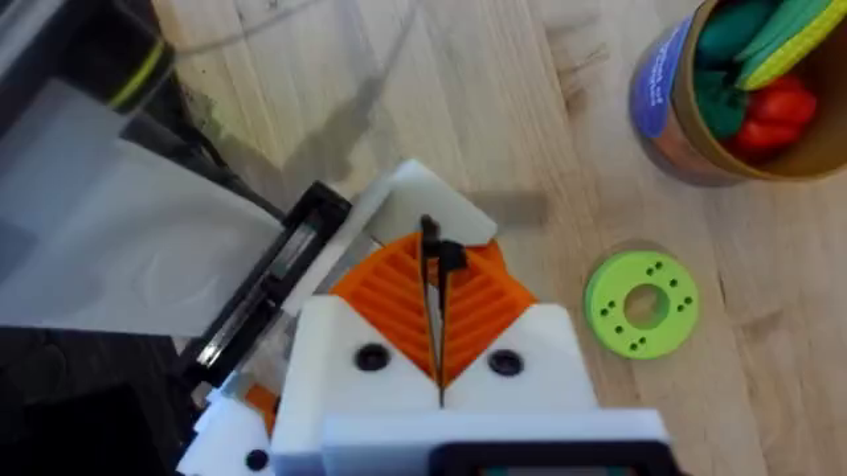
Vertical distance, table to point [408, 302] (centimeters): 26.1
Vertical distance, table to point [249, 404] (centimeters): 17.9
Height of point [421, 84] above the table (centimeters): 0.0
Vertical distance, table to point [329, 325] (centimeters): 27.7
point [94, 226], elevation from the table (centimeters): 25.9
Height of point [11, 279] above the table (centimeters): 27.1
